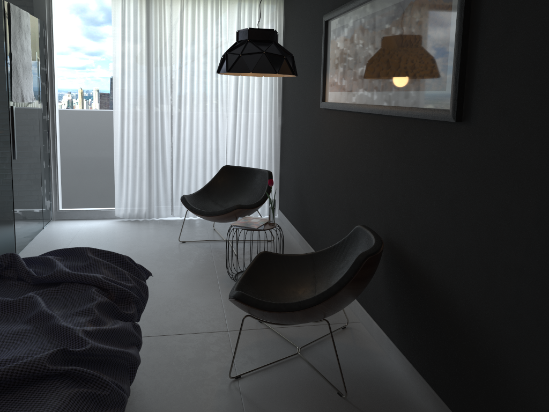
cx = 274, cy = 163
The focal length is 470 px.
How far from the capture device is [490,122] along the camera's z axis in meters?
1.79

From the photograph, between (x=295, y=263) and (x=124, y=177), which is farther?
(x=124, y=177)

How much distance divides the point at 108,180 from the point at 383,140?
3.59 metres

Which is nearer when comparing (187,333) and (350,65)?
(187,333)

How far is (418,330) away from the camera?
7.61ft

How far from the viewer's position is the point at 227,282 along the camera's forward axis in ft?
11.9

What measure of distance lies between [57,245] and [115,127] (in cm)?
140

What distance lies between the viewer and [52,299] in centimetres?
198

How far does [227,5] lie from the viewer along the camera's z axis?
16.9ft

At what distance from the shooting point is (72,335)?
5.42 ft

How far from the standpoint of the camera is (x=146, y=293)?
91.6 inches

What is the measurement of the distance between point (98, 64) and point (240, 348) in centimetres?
364

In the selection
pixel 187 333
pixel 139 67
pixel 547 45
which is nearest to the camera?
pixel 547 45

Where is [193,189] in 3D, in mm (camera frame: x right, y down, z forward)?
(-925, 289, 5391)

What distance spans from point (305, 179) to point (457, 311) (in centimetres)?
251

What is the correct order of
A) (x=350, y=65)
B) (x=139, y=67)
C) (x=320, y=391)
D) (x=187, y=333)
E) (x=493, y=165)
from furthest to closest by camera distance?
(x=139, y=67)
(x=350, y=65)
(x=187, y=333)
(x=320, y=391)
(x=493, y=165)

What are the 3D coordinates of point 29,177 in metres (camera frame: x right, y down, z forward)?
(-2.27, 0.13, 4.39)

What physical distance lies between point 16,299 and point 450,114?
1928mm

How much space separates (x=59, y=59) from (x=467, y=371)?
4.77m

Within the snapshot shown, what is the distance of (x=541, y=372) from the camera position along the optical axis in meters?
1.53

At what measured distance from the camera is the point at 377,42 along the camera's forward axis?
279 cm

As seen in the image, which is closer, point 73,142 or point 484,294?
point 484,294

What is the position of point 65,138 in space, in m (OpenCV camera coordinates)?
(-2.27, -0.27, 5.15)
